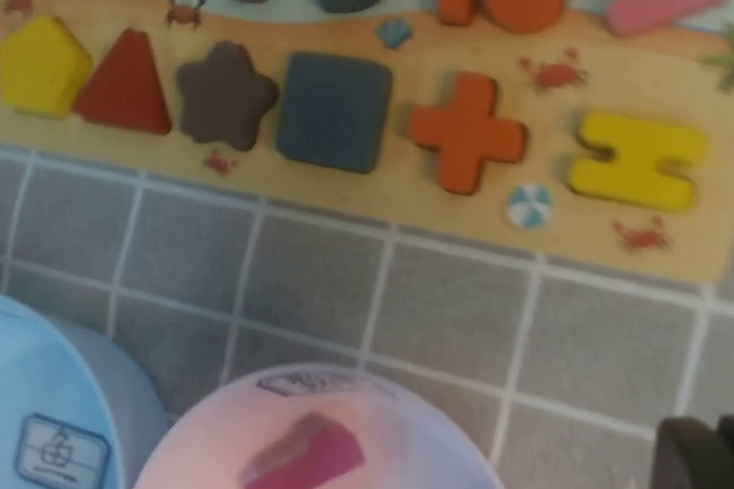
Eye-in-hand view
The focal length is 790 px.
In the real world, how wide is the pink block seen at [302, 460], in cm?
About 2.0 cm, judging by the image.

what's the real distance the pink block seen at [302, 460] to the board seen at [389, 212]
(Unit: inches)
3.4 in

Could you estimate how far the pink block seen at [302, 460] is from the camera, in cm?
It's roughly 25.9 cm from the lens.

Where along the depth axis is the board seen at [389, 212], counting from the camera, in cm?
The board seen at [389, 212] sits about 25.5 cm away.

